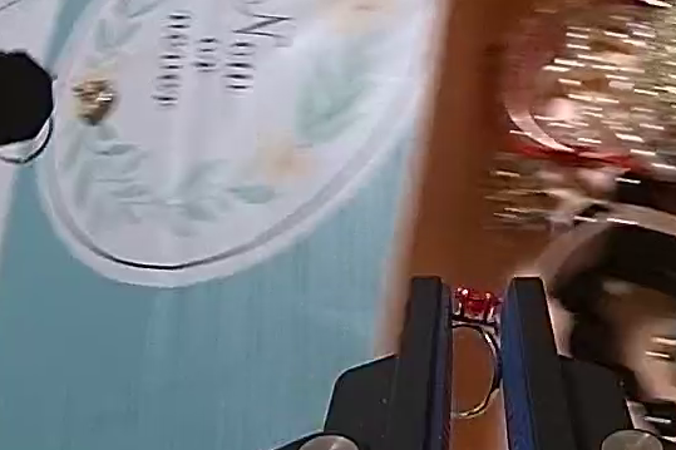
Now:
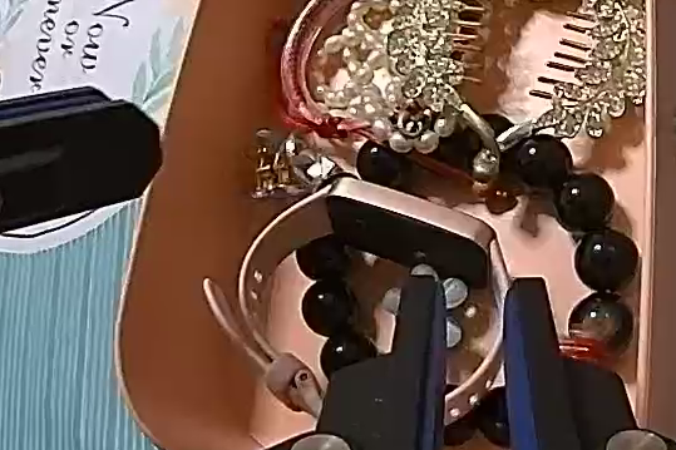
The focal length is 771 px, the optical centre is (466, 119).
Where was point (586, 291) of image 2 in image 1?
out of view
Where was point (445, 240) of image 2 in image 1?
out of view
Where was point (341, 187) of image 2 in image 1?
[623, 215]
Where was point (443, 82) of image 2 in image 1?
out of view
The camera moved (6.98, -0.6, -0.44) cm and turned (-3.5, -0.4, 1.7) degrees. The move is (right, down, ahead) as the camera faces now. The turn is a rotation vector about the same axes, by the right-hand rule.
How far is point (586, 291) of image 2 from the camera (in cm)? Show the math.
Same point in image 1: out of view, so can't triangulate
Estimated depth: about 18.3 cm
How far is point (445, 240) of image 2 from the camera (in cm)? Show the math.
Same point in image 1: out of view, so can't triangulate
Estimated depth: about 17.9 cm
